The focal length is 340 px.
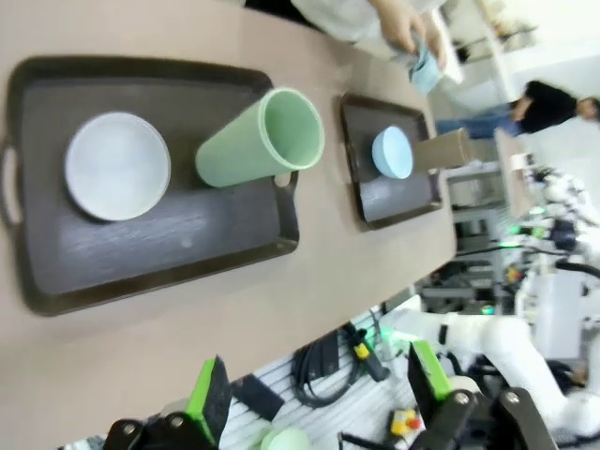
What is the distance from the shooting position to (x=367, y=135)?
0.740 metres

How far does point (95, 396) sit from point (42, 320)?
0.112m

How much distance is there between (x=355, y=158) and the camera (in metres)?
0.702

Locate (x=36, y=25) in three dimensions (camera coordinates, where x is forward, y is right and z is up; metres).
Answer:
(0.272, -0.319, 0.255)

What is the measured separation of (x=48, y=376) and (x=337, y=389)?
0.794 meters

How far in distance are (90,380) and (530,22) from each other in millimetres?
4696

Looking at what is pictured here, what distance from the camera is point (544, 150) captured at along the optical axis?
3364mm

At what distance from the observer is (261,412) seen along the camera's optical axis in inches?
27.05

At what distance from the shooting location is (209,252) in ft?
1.548

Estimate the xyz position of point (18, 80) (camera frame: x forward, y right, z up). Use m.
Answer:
(0.267, -0.316, 0.174)

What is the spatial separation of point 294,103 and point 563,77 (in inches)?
171.96

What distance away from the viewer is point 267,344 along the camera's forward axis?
1.805 ft

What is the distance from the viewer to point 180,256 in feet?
1.432

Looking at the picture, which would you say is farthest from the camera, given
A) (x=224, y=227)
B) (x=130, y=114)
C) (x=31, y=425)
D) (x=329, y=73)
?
(x=329, y=73)

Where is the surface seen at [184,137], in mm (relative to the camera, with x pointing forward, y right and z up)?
(452, -156, 134)

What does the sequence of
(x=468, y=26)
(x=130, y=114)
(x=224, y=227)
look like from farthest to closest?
(x=468, y=26)
(x=224, y=227)
(x=130, y=114)

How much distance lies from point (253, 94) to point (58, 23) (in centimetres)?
34.6

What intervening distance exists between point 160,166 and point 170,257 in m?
0.119

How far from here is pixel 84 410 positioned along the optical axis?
12.25 inches

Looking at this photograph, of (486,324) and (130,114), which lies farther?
(486,324)

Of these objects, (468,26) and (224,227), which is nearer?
(224,227)

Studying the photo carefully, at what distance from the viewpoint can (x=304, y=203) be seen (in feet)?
2.131

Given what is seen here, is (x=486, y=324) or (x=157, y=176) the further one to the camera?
(x=486, y=324)
